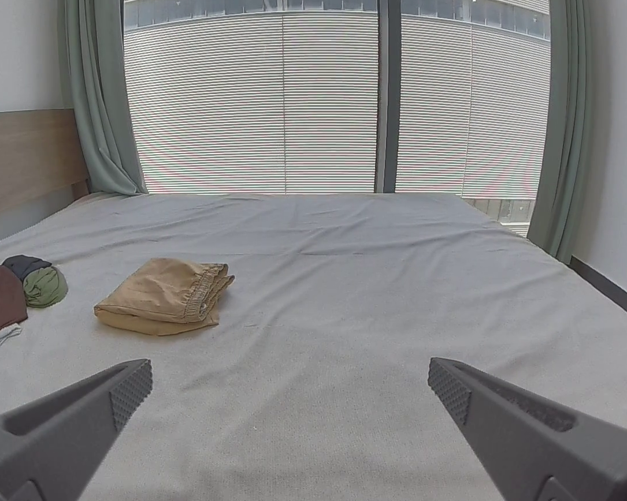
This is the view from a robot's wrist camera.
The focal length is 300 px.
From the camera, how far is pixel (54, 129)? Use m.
1.05

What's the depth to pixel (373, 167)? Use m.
1.55

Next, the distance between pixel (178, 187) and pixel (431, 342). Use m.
1.43

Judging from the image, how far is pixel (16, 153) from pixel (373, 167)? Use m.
1.71

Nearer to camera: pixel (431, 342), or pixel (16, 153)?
pixel (431, 342)

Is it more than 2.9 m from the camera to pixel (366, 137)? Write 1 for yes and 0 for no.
0

